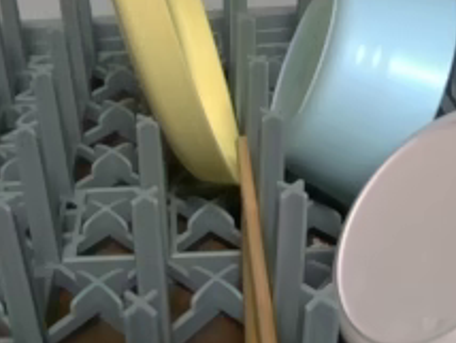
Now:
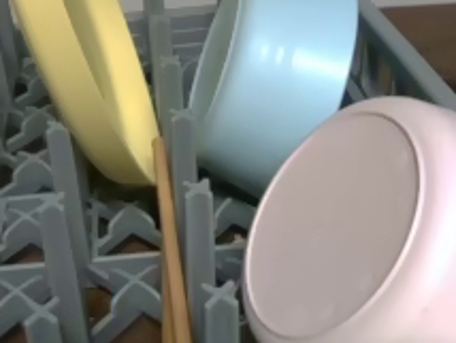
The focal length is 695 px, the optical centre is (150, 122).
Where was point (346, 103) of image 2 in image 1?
[445, 110]
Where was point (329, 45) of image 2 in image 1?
[427, 50]
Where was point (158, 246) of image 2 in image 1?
[238, 245]
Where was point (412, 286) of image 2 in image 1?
out of view
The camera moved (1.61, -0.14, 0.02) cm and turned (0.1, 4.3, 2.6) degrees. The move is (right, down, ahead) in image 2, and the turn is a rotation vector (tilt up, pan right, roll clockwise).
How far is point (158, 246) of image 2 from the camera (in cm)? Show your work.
In image 1: (238, 245)
Lens distortion: small
With the camera's turn undone = (238, 245) rotated by (-0.1, -4.3, -2.6) degrees = (191, 242)
Shift in x = 191 - 158 = 33 px
Pixels from centre = 191 - 150 = 41 px
Depth = (focal length * move right - pixels from centre * move ahead) / shift = (695 * 1.61 - 41 * 0.02) / 33 = (1118.95 - 0.82) / 33 = 1118.13 / 33 = 33.9 cm
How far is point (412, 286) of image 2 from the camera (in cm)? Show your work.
In image 1: out of view, so can't triangulate
Depth by eye ≈ 19.0 cm
